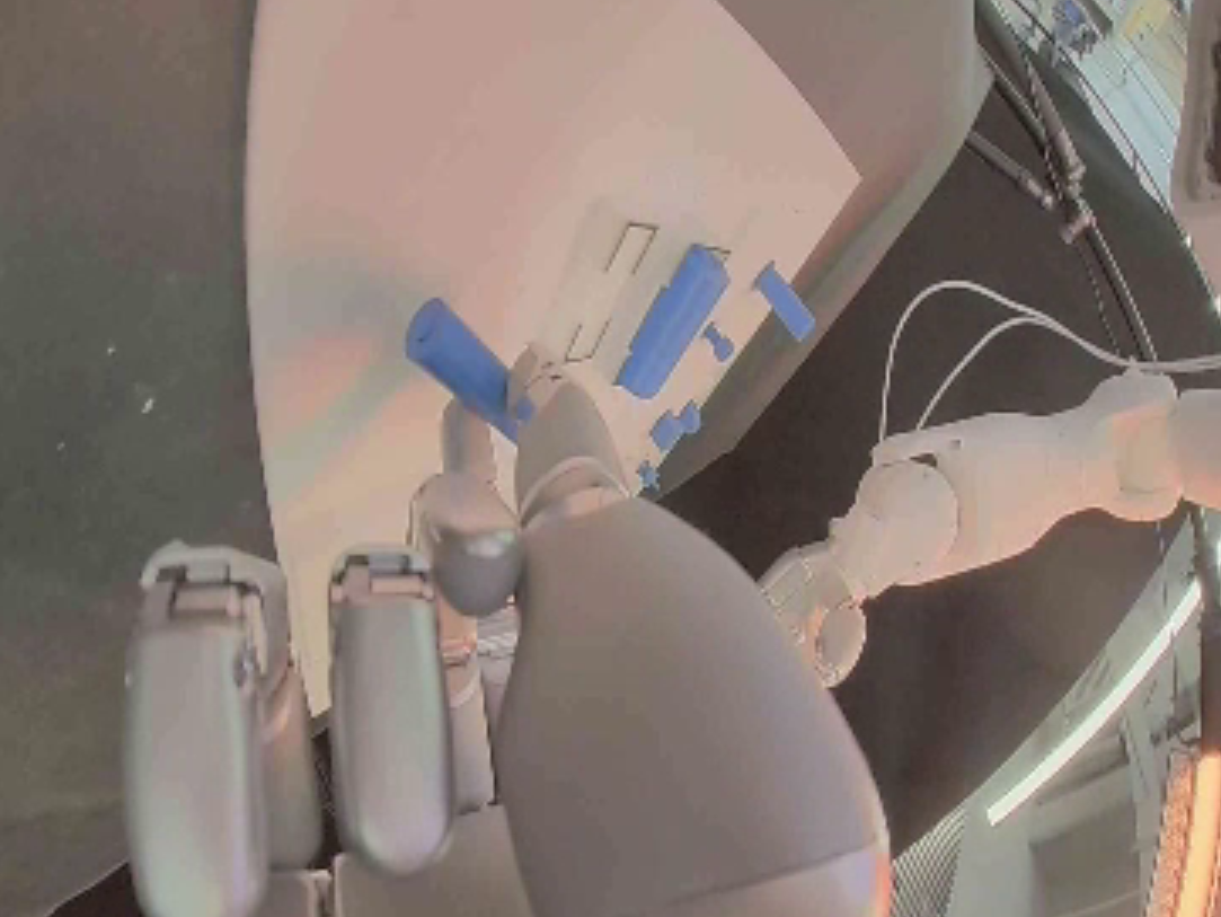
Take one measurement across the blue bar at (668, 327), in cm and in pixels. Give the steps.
Physical size ≈ 6.2 cm
Edges: (630, 388), (716, 254)
Size in the image = √((716 - 630)² + (388 - 254)²) = 159 px
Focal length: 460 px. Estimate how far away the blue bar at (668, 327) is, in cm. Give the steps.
Distance = focal length × physical size / size in the image = 460 × 6.2 / 159 = 17.9 cm
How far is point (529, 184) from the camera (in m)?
0.118
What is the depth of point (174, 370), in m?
0.085
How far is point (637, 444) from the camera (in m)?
0.352
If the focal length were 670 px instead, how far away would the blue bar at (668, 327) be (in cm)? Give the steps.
Distance = focal length × physical size / size in the image = 670 × 6.2 / 159 = 26.1 cm
